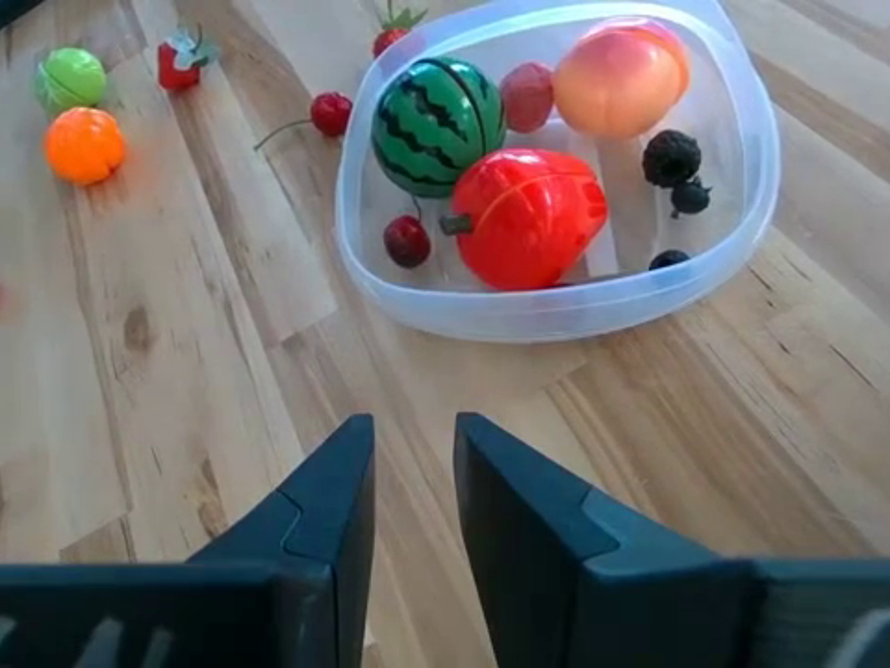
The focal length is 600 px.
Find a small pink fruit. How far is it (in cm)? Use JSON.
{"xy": [527, 84], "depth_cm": 30.1}
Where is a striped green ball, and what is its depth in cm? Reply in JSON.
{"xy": [69, 77], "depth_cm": 45.9}
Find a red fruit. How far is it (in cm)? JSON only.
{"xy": [408, 242], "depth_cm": 29.0}
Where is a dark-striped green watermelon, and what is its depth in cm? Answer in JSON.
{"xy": [440, 108], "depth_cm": 27.0}
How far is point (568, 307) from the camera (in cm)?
24.3
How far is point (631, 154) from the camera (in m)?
0.289
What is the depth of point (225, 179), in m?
0.384
